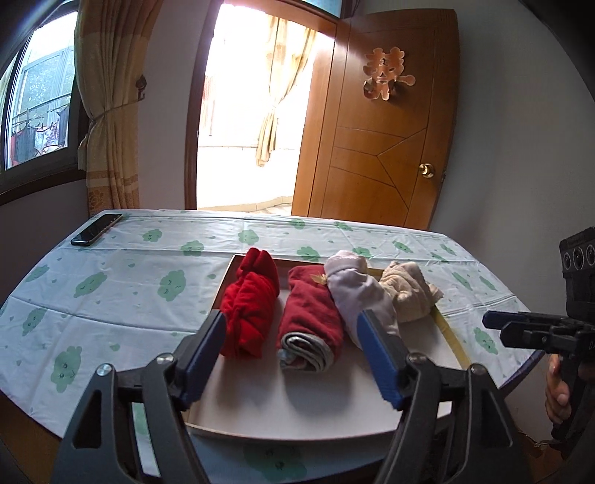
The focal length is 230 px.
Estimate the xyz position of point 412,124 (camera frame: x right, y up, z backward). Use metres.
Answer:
(0.517, 0.556, -0.749)

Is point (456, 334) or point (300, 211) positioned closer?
point (456, 334)

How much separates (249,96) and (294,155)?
1.000 meters

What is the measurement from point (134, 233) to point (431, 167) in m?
1.008

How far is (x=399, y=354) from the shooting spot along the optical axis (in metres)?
0.075

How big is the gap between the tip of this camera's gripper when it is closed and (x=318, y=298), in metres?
0.111

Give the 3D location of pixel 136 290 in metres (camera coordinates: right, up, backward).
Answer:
(-0.212, -0.049, -0.257)

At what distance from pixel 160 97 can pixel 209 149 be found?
1706mm

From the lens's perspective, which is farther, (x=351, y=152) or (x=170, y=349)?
(x=351, y=152)

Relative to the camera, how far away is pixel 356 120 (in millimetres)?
975

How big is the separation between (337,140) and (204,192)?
1844mm

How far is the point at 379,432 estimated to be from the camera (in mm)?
124

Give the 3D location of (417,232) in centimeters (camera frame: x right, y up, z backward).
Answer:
(39.5, 7.3, -63.3)

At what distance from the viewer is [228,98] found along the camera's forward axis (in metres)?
2.068

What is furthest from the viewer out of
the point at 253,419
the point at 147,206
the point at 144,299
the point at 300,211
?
the point at 300,211

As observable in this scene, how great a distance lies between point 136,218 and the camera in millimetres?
449

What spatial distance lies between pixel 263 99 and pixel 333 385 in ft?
9.537

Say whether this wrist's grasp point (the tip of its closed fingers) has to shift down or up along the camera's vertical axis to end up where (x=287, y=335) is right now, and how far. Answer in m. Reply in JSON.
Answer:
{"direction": "down", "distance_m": 0.036}

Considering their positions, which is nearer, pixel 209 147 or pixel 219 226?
pixel 219 226

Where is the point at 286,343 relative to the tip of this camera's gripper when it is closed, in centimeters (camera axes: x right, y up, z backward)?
(-0.4, -4.1, -5.6)

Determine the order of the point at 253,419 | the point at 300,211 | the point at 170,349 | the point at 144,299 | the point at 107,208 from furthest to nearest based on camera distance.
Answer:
the point at 300,211 > the point at 107,208 > the point at 144,299 > the point at 170,349 > the point at 253,419

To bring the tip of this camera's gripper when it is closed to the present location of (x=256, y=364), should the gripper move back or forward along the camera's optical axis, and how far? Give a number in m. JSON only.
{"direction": "forward", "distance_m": 0.070}

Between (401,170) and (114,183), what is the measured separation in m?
1.200

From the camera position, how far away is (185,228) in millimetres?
437

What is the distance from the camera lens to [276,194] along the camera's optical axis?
299.9cm

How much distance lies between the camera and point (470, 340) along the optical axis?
0.245 metres

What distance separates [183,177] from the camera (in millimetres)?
955
